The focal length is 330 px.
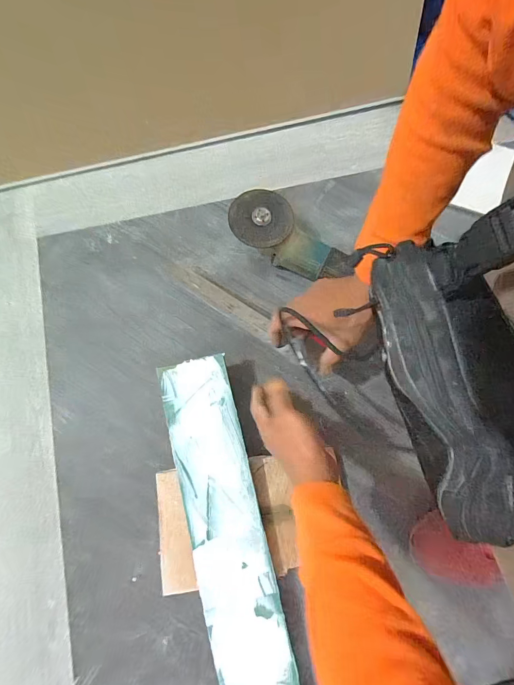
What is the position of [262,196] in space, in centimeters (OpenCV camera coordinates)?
(0.9, -23.3, 51.9)

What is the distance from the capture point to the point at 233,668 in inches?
16.40

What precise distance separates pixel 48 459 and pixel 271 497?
1.157 feet

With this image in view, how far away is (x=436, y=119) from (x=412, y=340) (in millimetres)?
181

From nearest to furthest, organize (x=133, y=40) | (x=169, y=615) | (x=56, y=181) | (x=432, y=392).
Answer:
(x=432, y=392)
(x=133, y=40)
(x=169, y=615)
(x=56, y=181)

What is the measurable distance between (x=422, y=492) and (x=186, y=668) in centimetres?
41.2

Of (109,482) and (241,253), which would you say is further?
(241,253)

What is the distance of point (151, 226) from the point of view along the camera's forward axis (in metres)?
0.60

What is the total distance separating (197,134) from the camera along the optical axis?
1.961 feet

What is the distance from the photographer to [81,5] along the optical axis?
0.37 metres

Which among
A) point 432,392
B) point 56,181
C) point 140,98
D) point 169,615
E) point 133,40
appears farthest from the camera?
point 56,181

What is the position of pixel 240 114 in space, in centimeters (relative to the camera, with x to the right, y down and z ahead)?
(-2.8, -38.4, 54.5)

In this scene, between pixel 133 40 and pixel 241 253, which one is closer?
pixel 133 40

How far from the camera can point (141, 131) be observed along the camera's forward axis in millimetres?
604

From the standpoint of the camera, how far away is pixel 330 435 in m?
0.52

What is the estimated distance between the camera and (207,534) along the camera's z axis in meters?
0.44

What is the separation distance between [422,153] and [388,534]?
0.50 meters

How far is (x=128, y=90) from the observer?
0.50 metres

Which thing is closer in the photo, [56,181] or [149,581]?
[149,581]

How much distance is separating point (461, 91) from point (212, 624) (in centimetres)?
62.4

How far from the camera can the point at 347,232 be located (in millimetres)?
603

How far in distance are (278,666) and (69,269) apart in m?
0.68

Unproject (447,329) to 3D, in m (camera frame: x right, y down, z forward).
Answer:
(0.141, -0.010, 0.241)
